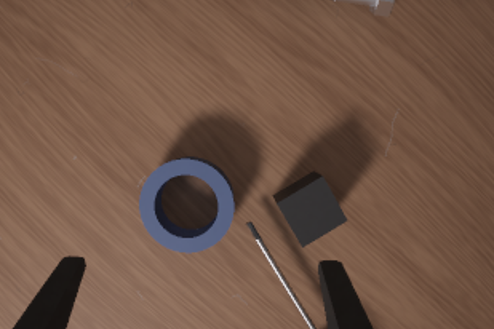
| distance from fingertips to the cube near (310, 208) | 85 mm |
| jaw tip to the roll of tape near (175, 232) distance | 86 mm |
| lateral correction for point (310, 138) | right by 51 mm |
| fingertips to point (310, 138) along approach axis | 103 mm |
